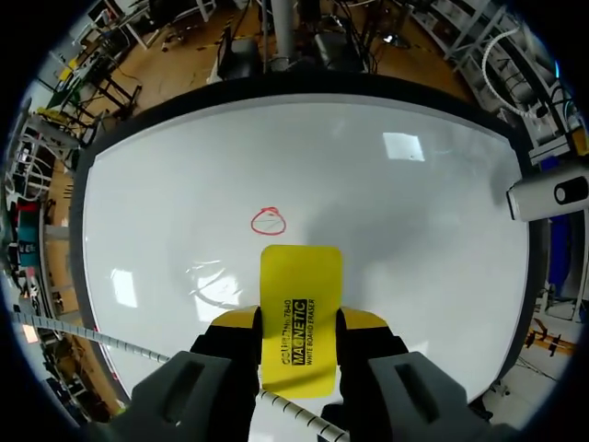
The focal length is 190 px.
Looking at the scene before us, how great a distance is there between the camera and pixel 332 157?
7.46 inches

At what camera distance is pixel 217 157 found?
19.2 centimetres

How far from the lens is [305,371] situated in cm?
9.0

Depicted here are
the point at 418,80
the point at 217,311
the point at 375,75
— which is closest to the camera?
the point at 217,311

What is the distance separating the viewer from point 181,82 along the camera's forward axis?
3.448 feet

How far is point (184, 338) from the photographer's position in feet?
0.586

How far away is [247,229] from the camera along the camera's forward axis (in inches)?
7.33

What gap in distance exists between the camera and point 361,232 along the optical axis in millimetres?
184

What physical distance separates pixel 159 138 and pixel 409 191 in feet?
1.063

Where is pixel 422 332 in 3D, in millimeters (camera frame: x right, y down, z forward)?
(151, 131, 174)

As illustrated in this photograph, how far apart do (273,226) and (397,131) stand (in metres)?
0.181

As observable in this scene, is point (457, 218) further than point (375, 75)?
No

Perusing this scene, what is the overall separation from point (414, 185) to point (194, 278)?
0.263 metres

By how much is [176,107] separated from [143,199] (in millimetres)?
143

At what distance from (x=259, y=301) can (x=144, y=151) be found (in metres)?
0.258

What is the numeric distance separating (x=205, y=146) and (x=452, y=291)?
0.347m

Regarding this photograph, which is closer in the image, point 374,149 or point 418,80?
point 374,149

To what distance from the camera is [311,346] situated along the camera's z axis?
9.2 centimetres

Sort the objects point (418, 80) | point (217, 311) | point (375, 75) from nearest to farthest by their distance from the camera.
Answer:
point (217, 311), point (375, 75), point (418, 80)

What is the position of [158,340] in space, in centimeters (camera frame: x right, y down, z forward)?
(-19.3, 15.7, 17.8)

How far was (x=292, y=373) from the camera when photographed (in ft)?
0.295

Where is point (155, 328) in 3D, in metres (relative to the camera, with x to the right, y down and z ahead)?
(-0.194, 0.138, 0.180)
